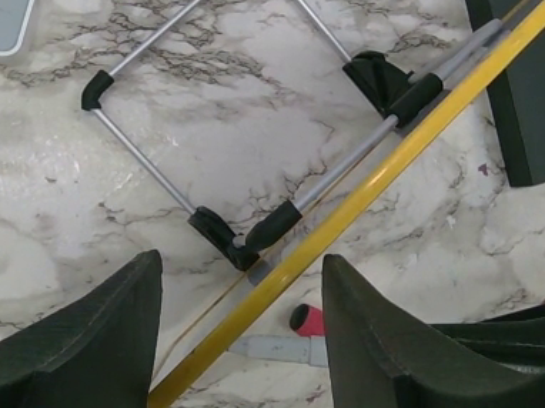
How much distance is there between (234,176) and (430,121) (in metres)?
0.223

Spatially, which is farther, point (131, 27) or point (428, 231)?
point (428, 231)

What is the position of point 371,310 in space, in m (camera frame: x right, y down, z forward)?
(0.018, 0.019, 0.102)

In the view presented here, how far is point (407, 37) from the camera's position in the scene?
0.393 metres

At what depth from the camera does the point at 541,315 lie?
0.198 meters

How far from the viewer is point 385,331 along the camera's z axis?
9.2cm

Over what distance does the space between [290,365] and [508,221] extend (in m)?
0.190

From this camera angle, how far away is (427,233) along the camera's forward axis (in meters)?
0.394

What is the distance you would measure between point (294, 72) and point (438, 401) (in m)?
0.338

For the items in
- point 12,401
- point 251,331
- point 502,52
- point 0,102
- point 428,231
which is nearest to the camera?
point 12,401

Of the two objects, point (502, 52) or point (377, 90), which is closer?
point (502, 52)

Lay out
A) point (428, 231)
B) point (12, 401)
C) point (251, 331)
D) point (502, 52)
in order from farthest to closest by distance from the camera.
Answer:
point (428, 231) > point (251, 331) > point (502, 52) > point (12, 401)

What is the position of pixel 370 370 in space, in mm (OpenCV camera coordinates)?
(14, 24, 82)

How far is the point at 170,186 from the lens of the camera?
13.78 inches

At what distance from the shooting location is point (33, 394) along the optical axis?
67mm

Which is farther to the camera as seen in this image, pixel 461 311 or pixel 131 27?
pixel 461 311

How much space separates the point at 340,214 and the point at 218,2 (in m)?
0.261

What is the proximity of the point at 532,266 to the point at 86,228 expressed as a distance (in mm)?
316

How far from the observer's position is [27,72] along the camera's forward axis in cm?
33.3

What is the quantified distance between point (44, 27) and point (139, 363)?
280mm

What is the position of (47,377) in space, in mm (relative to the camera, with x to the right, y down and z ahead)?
(-29, 22, 72)

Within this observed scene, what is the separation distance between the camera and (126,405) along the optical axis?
0.109 m

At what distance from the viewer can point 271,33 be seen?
369 millimetres
